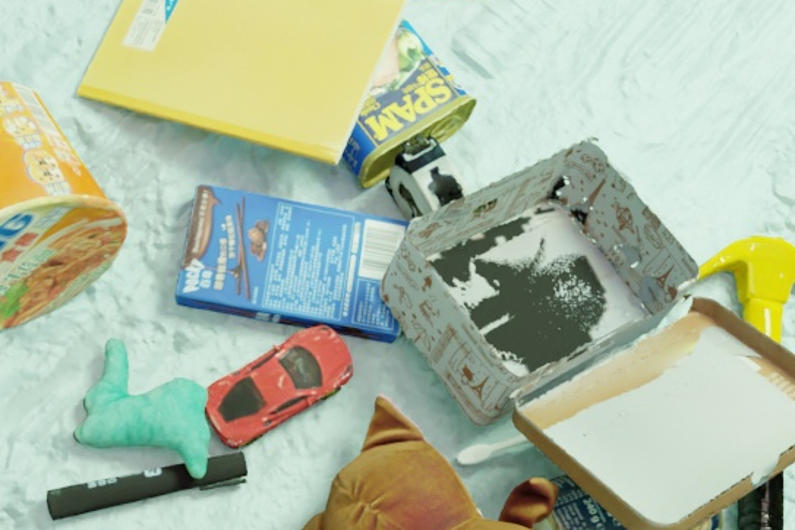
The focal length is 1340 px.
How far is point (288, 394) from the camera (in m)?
0.89
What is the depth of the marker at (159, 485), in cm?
87.9
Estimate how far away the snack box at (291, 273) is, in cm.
93.7
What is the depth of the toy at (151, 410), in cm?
88.4
